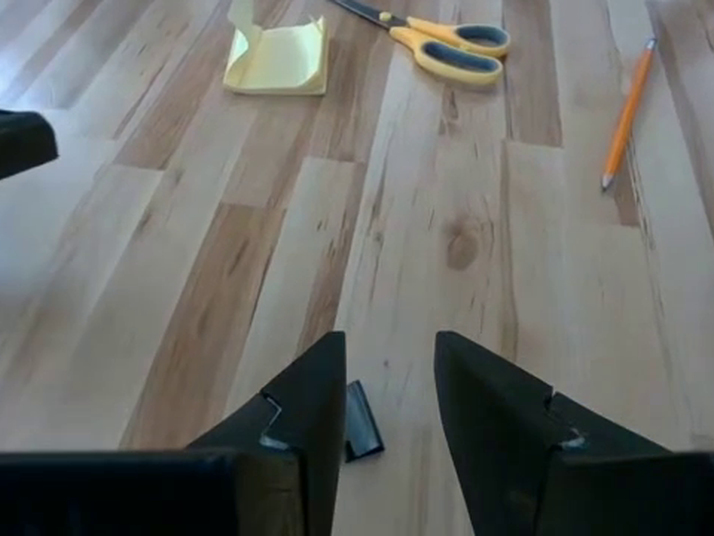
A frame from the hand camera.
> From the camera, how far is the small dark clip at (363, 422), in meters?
Close to 0.234 m.
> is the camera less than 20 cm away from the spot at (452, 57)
no
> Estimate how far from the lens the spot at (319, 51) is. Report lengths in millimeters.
Roughly 378 mm from the viewpoint.
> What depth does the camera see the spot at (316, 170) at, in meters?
0.331 m from the camera.
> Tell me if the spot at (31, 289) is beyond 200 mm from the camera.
yes
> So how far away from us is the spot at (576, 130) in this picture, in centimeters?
Its depth is about 35.9 cm.
